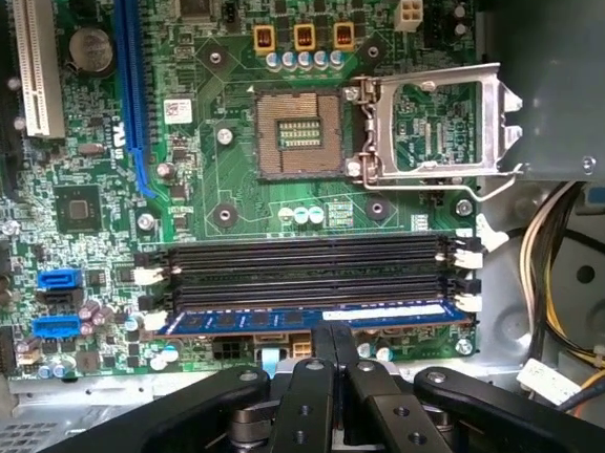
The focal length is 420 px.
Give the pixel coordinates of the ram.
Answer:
(311, 317)

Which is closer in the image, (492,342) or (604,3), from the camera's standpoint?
(604,3)

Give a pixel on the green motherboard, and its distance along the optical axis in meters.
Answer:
[91, 177], 0.200 meters

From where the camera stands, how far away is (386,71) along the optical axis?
196 mm

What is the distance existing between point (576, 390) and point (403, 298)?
84 millimetres

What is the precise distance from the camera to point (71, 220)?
0.659ft

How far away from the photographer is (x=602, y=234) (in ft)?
0.717

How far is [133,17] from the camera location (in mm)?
185

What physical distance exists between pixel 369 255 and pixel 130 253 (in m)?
0.117

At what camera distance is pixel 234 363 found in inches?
8.04

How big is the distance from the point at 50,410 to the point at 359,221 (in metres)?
0.188

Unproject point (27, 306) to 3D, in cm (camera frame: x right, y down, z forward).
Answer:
(-13.8, 4.0, 20.6)

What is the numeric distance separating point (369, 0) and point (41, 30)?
14.8 cm

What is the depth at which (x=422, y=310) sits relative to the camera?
0.185 m

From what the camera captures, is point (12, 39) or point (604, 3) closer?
point (604, 3)

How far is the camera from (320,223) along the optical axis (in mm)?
205

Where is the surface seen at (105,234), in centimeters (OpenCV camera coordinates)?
(-9.7, 0.4, 20.3)

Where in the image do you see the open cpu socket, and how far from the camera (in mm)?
(300,134), 199 mm

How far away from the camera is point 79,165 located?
0.198 meters
